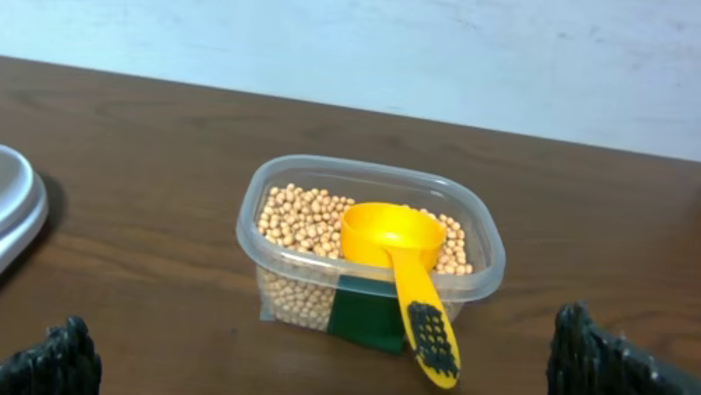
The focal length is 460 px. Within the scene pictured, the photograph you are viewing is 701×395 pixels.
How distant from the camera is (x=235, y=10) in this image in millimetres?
536

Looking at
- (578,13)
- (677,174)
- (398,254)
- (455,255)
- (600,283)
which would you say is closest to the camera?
(398,254)

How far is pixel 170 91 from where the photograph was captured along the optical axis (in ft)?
1.84

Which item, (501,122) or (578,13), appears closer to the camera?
(578,13)

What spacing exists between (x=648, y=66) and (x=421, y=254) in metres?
0.50

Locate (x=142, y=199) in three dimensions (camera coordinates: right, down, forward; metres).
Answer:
(-0.180, 0.002, 0.377)

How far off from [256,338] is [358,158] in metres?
0.26

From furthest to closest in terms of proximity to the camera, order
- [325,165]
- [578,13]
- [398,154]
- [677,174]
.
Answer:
[677,174] → [578,13] → [398,154] → [325,165]

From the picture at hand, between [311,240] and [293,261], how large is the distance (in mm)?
45

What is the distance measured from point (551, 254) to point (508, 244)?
1.45 inches

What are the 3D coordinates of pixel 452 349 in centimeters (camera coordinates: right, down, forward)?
(4.2, 6.4, 19.4)

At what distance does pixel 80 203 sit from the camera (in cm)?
35.9

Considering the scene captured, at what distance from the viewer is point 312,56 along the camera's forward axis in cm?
57.0

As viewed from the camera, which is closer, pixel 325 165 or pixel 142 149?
pixel 325 165

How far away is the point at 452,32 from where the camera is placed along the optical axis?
1.834 ft

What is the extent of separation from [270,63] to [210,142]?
0.16m

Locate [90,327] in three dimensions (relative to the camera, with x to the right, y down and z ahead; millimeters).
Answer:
(-162, 80, 268)

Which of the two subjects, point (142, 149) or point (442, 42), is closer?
point (142, 149)

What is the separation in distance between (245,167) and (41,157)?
192 mm

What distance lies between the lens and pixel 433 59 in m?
0.58

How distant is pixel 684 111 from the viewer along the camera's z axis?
62.3 centimetres

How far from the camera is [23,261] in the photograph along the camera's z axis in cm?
30.0

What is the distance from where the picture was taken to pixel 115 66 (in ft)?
1.87
